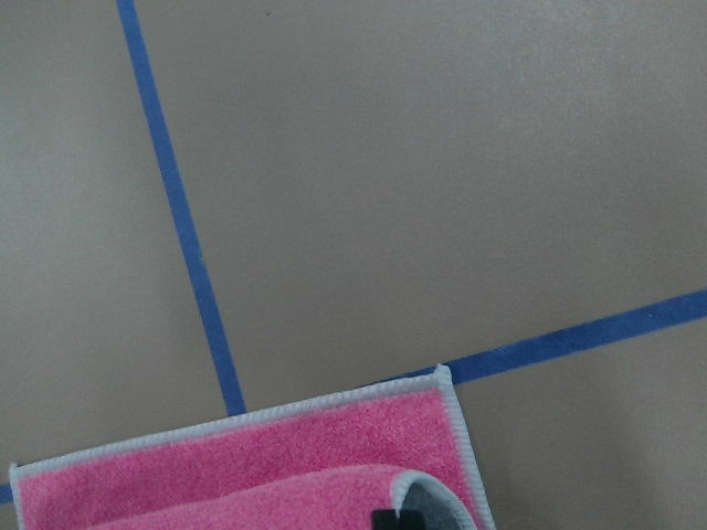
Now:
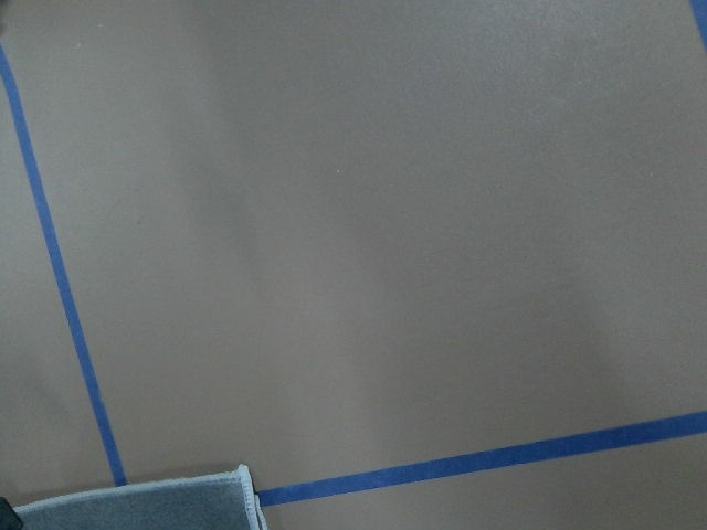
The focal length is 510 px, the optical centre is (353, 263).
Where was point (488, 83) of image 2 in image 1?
out of view
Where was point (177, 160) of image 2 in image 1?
out of view
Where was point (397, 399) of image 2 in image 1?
[668, 199]
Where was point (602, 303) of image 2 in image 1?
out of view
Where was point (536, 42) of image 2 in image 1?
out of view
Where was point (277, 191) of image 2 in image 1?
out of view
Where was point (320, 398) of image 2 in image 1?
[543, 214]
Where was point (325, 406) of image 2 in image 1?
[551, 226]
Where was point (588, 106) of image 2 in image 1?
out of view
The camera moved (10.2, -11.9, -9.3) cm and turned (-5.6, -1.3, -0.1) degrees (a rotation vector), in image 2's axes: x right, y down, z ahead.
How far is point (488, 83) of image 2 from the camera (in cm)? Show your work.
In image 1: out of view, so can't triangulate
Depth by eye ≈ 26.2 cm
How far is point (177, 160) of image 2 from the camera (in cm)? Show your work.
In image 1: out of view, so can't triangulate
Depth by eye ≈ 32.3 cm
